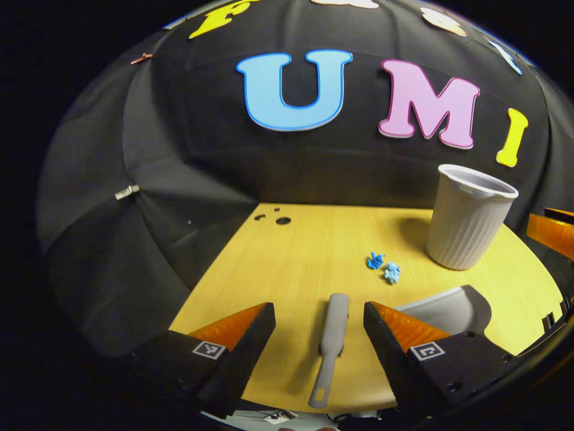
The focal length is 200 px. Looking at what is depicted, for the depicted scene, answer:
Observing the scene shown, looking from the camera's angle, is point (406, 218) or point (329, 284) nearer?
point (329, 284)

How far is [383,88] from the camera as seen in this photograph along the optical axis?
1.145 ft

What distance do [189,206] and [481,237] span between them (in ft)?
2.802

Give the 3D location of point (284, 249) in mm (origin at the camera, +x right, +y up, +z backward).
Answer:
(-7, -108, -525)

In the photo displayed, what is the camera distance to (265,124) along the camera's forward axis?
1.593 feet

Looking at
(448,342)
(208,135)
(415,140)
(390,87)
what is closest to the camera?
(448,342)

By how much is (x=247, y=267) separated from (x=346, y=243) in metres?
0.284

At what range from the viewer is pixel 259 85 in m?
0.404

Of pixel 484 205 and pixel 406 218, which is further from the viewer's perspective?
pixel 406 218

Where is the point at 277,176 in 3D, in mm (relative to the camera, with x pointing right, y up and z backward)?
(-35, 143, -615)

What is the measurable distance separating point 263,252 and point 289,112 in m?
0.443

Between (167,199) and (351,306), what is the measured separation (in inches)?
25.00

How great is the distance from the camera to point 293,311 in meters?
0.335

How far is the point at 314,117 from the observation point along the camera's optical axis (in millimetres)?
448

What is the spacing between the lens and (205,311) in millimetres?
342

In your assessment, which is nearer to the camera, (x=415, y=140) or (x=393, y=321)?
(x=393, y=321)

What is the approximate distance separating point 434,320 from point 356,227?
15.94 inches

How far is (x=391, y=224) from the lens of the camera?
0.570 metres

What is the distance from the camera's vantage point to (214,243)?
27.88 inches

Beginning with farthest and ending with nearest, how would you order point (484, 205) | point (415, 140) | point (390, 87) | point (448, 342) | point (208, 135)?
point (208, 135), point (415, 140), point (390, 87), point (484, 205), point (448, 342)

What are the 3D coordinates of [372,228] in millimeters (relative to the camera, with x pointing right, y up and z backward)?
(272, -49, -563)

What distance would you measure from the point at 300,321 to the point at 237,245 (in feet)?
1.085

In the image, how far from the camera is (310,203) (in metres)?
0.746
